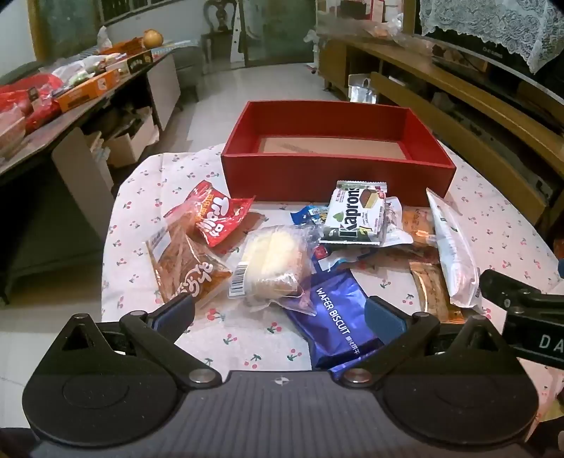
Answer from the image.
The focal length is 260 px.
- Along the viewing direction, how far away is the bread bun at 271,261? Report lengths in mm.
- about 215 mm
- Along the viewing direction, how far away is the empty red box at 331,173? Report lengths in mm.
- about 291 mm
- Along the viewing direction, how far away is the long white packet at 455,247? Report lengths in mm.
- about 217 mm
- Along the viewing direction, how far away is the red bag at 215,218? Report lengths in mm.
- about 298 mm
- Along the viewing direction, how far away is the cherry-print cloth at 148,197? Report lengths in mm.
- about 338 mm
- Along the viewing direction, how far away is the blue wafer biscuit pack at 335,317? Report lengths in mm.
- about 213 mm
